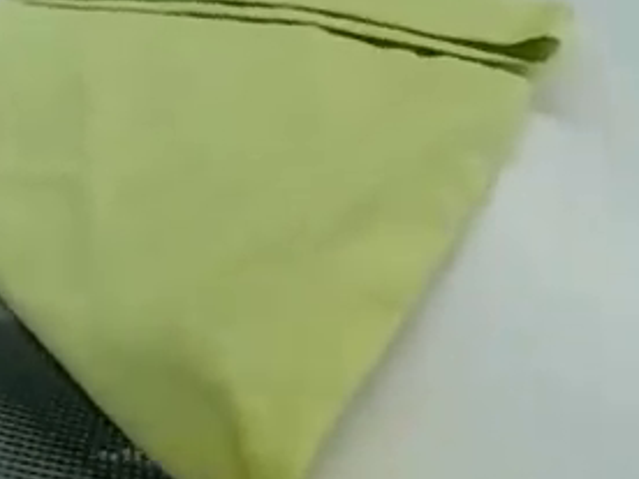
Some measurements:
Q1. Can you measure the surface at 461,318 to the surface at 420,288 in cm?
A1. 1.3 cm

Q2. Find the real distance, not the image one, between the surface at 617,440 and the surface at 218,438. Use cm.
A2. 9.7 cm

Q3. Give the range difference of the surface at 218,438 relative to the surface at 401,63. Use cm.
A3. -3.0 cm

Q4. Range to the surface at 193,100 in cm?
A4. 16.0 cm

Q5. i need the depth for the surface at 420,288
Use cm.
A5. 11.8 cm

